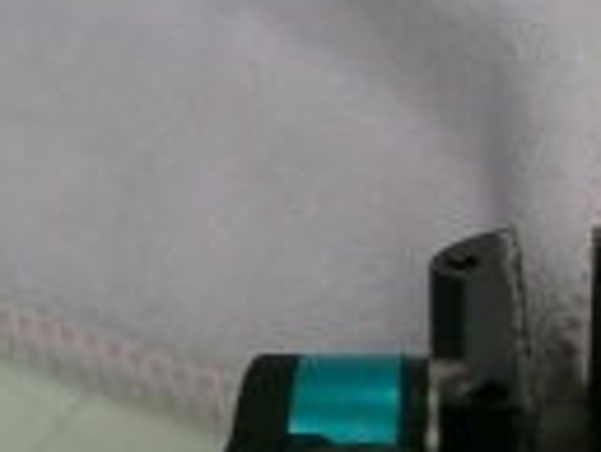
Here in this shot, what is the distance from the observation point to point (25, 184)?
0.379ft

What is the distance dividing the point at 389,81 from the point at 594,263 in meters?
0.034

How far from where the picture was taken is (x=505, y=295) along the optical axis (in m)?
0.082

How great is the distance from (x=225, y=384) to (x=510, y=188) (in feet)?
0.112

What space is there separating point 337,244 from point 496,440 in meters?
0.037

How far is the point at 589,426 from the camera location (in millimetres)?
90

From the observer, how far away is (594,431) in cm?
8.9

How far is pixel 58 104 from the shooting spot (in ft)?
0.401

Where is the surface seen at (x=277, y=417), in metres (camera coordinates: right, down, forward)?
(-0.002, 0.014, 0.077)

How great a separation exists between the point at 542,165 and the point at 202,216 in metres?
0.035

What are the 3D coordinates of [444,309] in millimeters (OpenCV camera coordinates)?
(13, 7, 86)

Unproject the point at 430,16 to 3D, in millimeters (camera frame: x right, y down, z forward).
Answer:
(15, -23, 112)

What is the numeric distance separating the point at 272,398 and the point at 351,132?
4.0 cm

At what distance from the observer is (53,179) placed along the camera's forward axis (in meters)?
0.115

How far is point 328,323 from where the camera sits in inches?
3.91

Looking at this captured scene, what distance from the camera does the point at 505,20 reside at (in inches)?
4.19

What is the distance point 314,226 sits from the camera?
0.344 ft

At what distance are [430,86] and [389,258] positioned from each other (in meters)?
0.021
